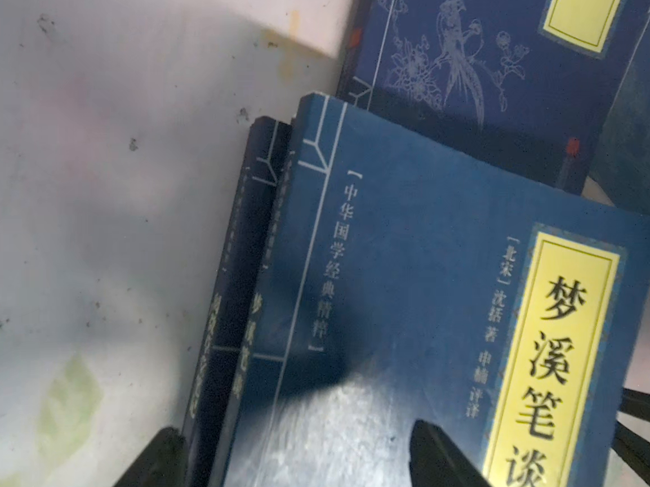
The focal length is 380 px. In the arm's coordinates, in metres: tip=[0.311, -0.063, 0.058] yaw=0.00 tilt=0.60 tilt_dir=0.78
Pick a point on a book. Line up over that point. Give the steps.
Book: pixel (450, 295)
Going straight down, the gripper lands at: (286, 414)
Error right in the picture: about 0.052 m
Error up in the picture: about 0.026 m
Picture right, in the arm's axes = (cos(yaw), sin(yaw)) = (cos(0.00), sin(0.00)) = (1.000, 0.000)
Picture up, in the arm's axes = (-sin(yaw), cos(yaw)) = (0.000, 1.000)
Move = error right * picture right + error up * picture up = 0.052 * (1.000, 0.000) + 0.026 * (0.000, 1.000) = (0.052, 0.026) m
Target = tip + move = (0.311, -0.063) + (0.052, 0.026) = (0.363, -0.037) m
Length of the move = sqrt(0.052^2 + 0.026^2) = 0.058 m
Lined up already (within 0.02 m)? 0.058 >= 0.02, so no
